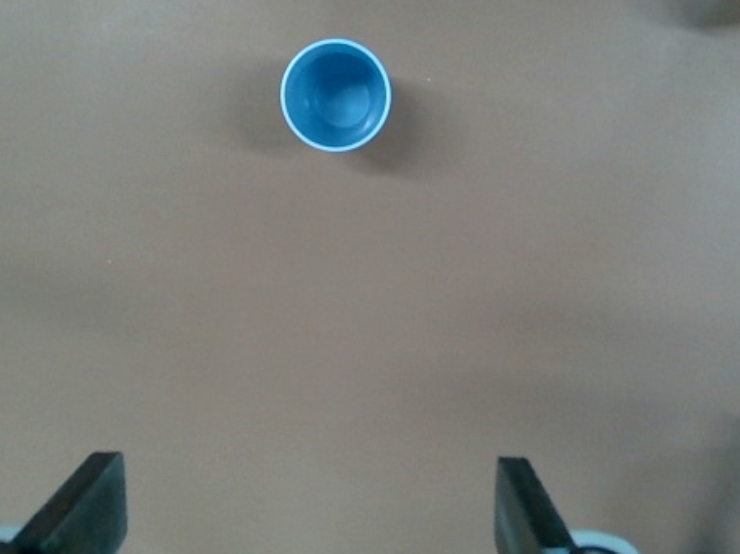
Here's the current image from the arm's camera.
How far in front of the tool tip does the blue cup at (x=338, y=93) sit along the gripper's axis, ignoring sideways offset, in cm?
40.5 cm
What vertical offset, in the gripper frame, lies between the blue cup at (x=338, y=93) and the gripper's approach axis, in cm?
up: 14.3 cm
